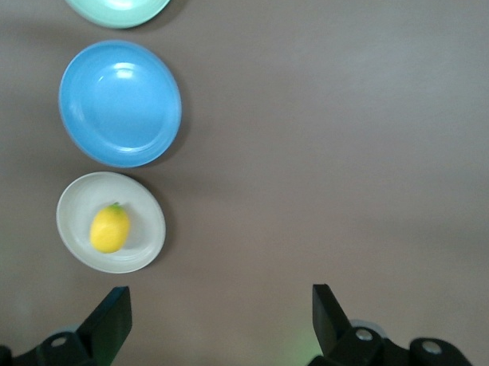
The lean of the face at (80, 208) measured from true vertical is 75 degrees.
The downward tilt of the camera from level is 73 degrees.
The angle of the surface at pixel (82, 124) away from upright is 64 degrees.
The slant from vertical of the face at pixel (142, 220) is 84 degrees.
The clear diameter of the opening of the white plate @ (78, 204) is 0.19 meters.
